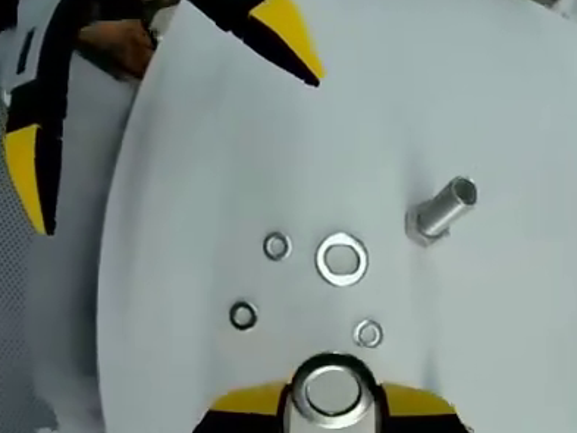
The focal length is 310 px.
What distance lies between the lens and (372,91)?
0.249 metres

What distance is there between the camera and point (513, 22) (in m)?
0.292

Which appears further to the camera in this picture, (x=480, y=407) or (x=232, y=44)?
(x=232, y=44)

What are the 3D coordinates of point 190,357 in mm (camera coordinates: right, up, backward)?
(-70, -95, -192)

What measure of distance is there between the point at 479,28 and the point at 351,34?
176mm

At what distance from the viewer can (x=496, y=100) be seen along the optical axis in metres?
0.244

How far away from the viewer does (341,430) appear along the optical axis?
0.169m

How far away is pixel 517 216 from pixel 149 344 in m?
0.305

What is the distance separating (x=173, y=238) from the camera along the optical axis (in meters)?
0.219

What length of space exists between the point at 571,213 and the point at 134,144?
0.408m

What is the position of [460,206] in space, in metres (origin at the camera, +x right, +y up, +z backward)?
(0.091, 0.007, -0.148)

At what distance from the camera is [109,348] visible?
196mm

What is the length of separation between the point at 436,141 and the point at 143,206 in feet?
0.791

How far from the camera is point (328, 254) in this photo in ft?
0.680

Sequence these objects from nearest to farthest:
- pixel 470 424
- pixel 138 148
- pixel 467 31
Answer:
pixel 470 424
pixel 138 148
pixel 467 31

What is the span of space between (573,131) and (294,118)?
1.025 ft

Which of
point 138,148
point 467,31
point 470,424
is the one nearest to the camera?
point 470,424

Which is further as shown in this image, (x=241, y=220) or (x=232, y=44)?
(x=232, y=44)

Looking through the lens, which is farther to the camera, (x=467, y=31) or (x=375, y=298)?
(x=467, y=31)

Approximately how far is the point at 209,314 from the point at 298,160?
0.128 meters

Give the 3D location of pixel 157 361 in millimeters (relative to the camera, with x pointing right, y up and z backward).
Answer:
(-96, -100, -192)

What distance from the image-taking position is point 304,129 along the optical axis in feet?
0.785

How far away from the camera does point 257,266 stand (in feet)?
0.683
